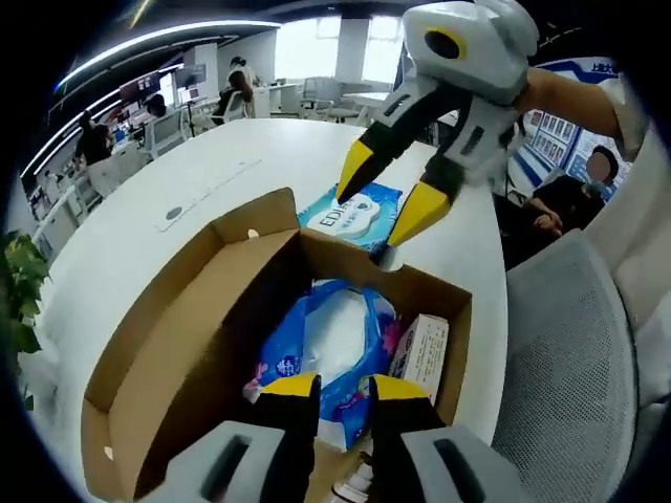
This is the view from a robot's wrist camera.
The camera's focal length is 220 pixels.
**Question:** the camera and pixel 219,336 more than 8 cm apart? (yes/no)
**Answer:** yes

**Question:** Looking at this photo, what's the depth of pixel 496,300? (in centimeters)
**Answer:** 26.2 cm

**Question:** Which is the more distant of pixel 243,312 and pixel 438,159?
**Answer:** pixel 243,312

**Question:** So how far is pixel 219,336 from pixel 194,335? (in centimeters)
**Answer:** 2.4 cm

